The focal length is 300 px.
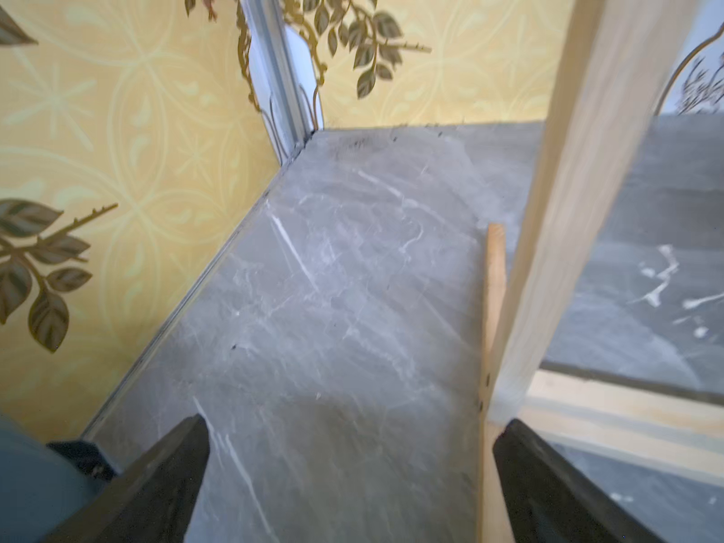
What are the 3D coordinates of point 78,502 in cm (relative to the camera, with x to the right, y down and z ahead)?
(-14.5, 11.0, 14.9)

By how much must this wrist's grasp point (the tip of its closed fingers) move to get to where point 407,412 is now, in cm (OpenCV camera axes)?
(3.2, 3.0, 8.7)

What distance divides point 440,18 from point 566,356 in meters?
0.39

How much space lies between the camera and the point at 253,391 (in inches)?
8.07

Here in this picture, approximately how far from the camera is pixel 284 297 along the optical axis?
25.8 centimetres

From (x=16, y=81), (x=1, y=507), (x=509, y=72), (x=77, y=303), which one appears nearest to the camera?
(x=1, y=507)

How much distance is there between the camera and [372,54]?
417 millimetres

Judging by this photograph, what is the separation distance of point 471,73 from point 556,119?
0.41 m

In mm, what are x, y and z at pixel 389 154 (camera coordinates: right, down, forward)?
(34, -142, 394)

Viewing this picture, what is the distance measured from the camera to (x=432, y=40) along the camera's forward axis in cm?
39.1

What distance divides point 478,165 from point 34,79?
39.0 centimetres

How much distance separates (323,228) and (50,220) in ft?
0.71

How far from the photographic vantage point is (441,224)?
0.29 meters

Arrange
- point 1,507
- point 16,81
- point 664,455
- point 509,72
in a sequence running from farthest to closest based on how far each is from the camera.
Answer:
1. point 509,72
2. point 16,81
3. point 664,455
4. point 1,507

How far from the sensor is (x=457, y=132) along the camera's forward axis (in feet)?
1.32

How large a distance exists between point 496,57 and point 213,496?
50.0cm

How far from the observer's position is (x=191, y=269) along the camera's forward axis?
33.6 centimetres

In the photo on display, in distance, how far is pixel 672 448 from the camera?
153mm

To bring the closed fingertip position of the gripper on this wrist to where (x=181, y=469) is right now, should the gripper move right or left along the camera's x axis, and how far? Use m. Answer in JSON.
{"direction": "left", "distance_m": 0.044}

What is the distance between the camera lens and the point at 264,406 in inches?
7.76

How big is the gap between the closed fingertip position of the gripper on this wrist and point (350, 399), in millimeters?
101

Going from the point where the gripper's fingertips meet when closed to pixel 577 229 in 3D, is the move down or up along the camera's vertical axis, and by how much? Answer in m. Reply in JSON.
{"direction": "up", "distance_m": 0.057}

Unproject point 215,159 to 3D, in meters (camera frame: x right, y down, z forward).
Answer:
(-0.179, -0.128, 0.355)

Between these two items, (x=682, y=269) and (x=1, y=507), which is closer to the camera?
(x=1, y=507)

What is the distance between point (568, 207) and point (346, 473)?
0.16 m

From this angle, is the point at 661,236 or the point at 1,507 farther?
the point at 661,236

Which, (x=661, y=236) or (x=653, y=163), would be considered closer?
(x=661, y=236)
